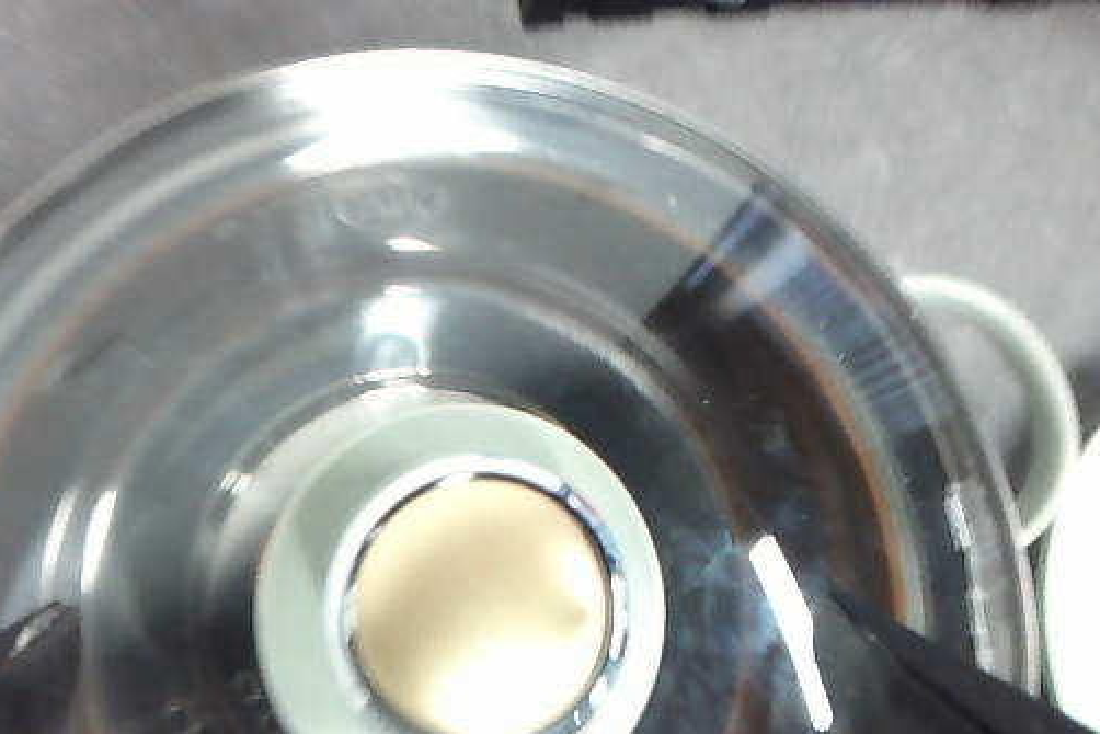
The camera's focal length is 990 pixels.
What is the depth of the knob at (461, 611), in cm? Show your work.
True span ≈ 3.9 cm
Edges: (351, 611), (610, 611)
Span in pixels = 610 − 351 = 259 px
Distance = focal length × true span / span in pixels = 990 × 3.9 / 259 = 14.9 cm
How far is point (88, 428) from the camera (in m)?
0.24
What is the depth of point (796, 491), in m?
0.26
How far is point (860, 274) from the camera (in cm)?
22.5
